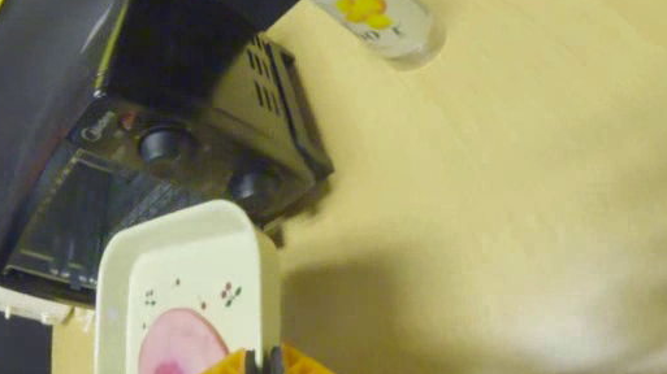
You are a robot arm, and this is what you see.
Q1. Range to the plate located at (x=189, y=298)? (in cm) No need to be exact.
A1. Roughly 18 cm

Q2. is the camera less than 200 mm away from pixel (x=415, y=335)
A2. No

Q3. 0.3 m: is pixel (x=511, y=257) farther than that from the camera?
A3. No

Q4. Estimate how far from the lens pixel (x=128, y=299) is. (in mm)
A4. Roughly 213 mm

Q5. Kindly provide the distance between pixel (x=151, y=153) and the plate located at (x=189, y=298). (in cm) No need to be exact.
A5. Roughly 10 cm

